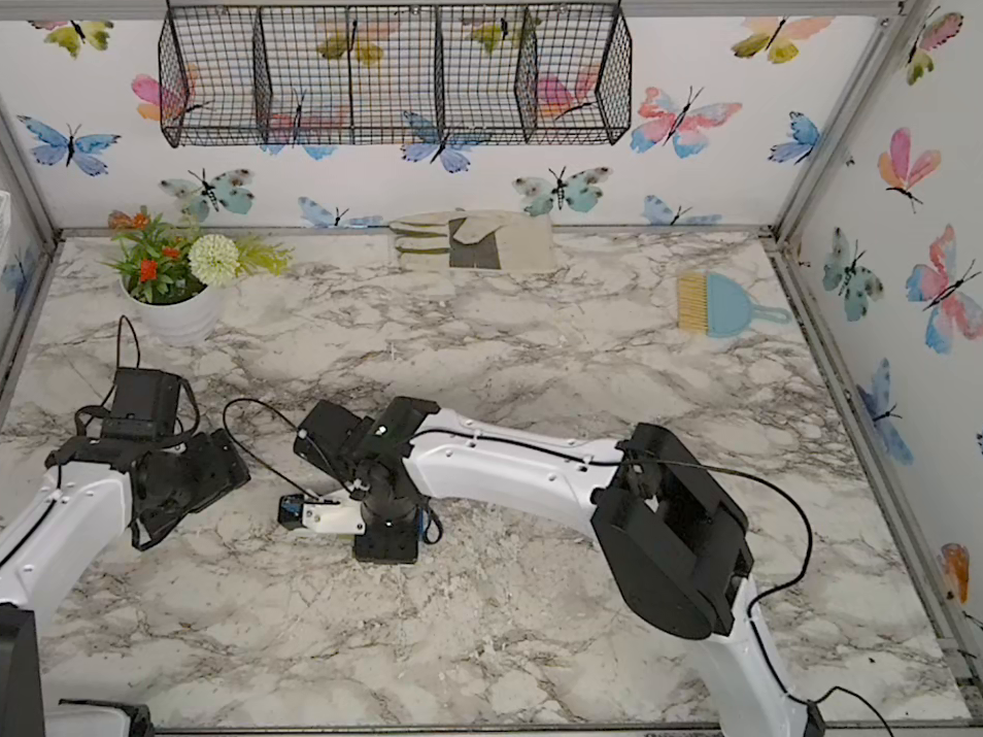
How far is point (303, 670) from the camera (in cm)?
82.6
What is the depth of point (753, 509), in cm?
94.3
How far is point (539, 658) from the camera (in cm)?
83.4
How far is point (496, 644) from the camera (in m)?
0.84
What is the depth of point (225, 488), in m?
0.80
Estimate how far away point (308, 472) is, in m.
0.97
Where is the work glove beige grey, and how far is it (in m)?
(507, 240), 1.225 m
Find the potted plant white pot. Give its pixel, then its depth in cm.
(194, 316), 104.7 cm
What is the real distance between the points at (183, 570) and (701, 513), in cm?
59.4
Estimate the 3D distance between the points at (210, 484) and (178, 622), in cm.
18.0
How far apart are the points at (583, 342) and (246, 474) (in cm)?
53.2
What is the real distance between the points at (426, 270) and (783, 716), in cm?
73.2
